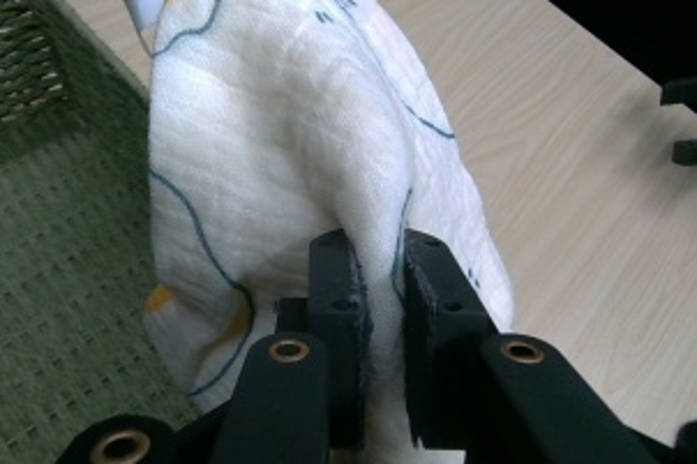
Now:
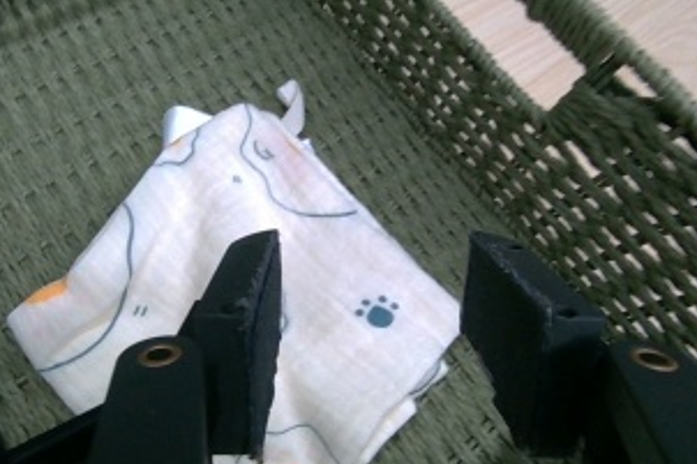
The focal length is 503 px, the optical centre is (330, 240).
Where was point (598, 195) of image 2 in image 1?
hidden
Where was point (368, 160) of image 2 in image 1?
hidden
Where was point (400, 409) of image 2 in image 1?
out of view
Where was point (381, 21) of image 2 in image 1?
hidden
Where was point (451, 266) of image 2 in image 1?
hidden
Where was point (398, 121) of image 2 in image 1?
hidden
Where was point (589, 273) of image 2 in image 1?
hidden
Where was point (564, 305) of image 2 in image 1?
on the gripper
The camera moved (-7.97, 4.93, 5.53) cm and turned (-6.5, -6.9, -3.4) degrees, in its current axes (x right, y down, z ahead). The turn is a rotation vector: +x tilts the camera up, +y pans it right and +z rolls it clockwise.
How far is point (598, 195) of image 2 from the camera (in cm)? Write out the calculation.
Match in image 1: hidden, so can't triangulate
Depth ≈ 19.7 cm
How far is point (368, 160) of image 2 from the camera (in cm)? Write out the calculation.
Match in image 1: hidden, so can't triangulate
Depth ≈ 25.9 cm
